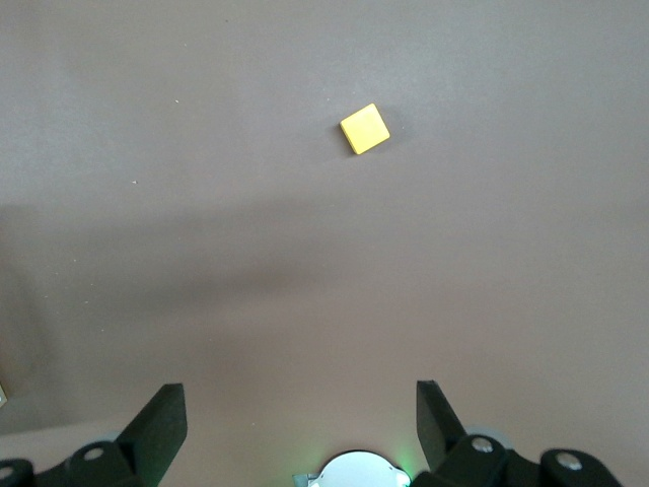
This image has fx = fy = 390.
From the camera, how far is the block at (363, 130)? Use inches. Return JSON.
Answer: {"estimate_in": 20.8}
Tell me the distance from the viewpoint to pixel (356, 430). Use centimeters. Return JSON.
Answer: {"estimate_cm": 68.8}
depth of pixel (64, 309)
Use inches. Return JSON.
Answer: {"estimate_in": 24.8}
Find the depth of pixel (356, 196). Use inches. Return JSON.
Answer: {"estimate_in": 23.1}
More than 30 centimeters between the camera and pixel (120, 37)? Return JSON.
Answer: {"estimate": true}
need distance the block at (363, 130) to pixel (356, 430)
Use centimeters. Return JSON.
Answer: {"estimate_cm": 50.7}
